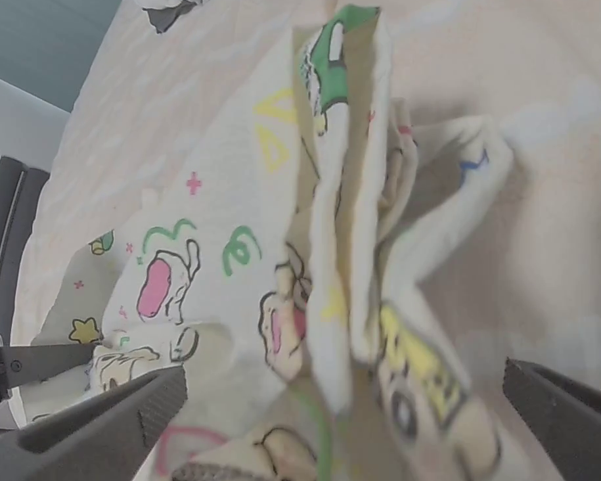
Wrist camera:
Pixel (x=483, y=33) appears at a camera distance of 11.4cm.
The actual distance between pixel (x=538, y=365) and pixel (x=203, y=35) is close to 37.5cm.
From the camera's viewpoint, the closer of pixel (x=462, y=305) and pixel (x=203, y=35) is pixel (x=462, y=305).
